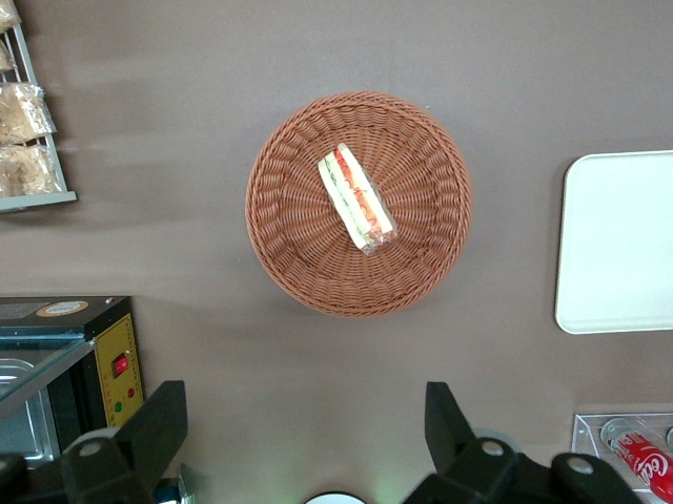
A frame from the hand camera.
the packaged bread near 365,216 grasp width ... 5.4 centimetres
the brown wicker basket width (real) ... 29.0 centimetres
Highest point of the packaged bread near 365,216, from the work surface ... 13.1 centimetres
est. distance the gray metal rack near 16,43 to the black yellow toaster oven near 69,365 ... 42.2 centimetres
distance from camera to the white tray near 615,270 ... 59.8 centimetres
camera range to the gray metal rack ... 52.9 centimetres
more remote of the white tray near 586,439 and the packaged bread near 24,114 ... The white tray
